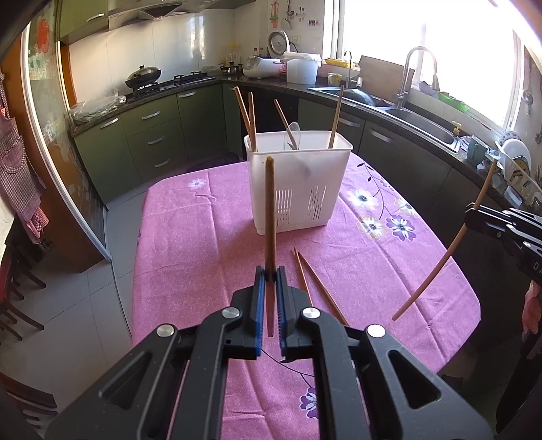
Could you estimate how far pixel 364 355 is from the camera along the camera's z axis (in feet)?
0.198

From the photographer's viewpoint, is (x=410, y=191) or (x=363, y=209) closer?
(x=363, y=209)

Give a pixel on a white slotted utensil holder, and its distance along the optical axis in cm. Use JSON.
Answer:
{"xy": [298, 190], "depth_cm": 29.2}

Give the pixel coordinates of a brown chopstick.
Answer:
(270,203)

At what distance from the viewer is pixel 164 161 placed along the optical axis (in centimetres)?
157.4

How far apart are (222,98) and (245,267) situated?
5.578 ft

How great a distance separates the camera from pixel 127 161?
4.374 ft

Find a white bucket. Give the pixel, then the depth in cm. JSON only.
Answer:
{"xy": [301, 68], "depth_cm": 101.8}

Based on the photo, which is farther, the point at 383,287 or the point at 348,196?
the point at 348,196

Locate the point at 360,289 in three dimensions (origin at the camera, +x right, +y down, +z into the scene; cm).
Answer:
(13.9, 10.2, 28.2)

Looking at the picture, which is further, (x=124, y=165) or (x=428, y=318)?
(x=124, y=165)

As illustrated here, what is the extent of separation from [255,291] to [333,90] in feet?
4.138

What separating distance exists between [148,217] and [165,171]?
58.08 inches

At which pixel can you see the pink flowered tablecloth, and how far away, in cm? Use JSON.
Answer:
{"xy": [203, 237], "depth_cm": 35.0}

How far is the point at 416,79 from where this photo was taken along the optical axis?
0.799 meters

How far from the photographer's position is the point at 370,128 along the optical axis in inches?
28.61

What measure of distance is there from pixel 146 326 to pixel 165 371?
25.1 cm

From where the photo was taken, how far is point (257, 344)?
0.225ft

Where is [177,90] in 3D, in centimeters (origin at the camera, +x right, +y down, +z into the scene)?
(-70.0, -100.0, 124.9)

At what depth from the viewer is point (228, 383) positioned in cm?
19.2

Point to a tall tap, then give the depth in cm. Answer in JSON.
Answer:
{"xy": [404, 81], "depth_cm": 75.3}

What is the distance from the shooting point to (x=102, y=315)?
0.835 m

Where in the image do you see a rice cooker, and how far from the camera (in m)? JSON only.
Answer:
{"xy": [263, 66], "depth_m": 1.162}
